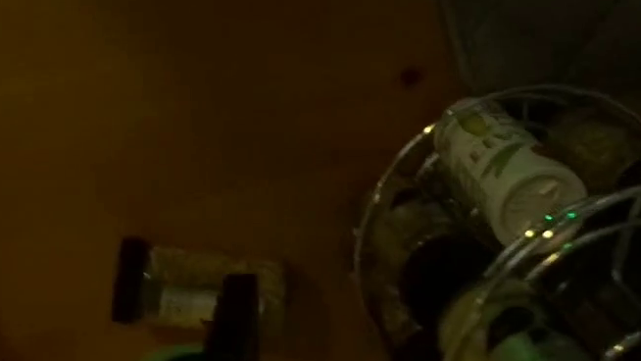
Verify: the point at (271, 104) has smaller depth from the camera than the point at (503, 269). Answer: no
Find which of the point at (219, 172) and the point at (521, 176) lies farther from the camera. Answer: point at (219, 172)
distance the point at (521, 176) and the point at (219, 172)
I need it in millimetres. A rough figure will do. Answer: 162
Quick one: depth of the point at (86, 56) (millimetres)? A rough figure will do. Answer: 352
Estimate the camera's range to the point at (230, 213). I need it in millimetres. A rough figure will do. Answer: 391
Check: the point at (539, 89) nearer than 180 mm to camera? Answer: no
